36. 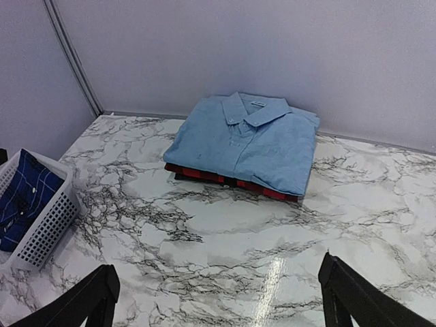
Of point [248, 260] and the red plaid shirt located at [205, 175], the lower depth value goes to point [248, 260].
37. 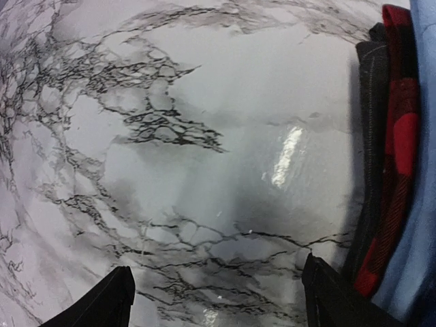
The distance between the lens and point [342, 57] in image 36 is 39.1 cm.
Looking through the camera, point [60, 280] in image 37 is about 14.1 cm away.
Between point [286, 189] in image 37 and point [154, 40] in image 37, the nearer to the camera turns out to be point [286, 189] in image 37.
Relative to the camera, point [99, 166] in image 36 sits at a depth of 57.9 cm.
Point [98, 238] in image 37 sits 13.8 cm from the camera.
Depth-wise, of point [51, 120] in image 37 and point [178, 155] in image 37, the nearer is point [178, 155] in image 37.
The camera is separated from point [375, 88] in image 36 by 40.2 cm.
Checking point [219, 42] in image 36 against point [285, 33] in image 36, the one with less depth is point [285, 33] in image 36.
